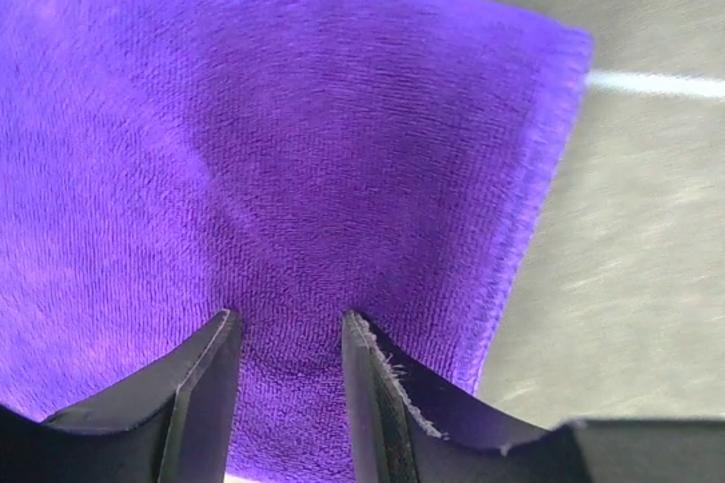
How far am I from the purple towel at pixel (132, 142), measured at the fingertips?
6.8 centimetres
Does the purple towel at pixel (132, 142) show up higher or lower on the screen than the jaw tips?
higher
